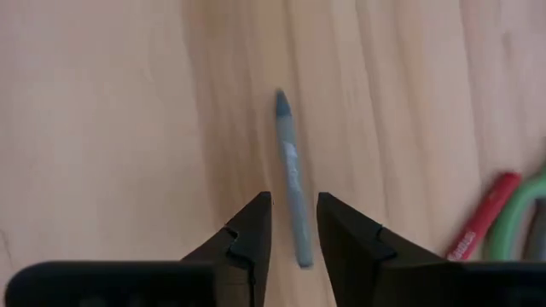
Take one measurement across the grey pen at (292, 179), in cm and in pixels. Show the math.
Physical span ~ 9.1 cm
Edge pixels: (278, 89), (307, 267)
Apparent span = sqrt((307 - 278)**2 + (267 - 89)**2) = 180 px
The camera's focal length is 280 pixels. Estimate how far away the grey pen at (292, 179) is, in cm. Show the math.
Depth = focal length * physical span / apparent span = 280 * 9.1 / 180 = 14.2 cm
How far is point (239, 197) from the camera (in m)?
0.139
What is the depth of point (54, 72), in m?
0.131
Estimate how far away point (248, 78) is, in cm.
13.8
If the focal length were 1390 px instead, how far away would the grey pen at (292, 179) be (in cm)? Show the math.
Depth = focal length * physical span / apparent span = 1390 * 9.1 / 180 = 70.3 cm
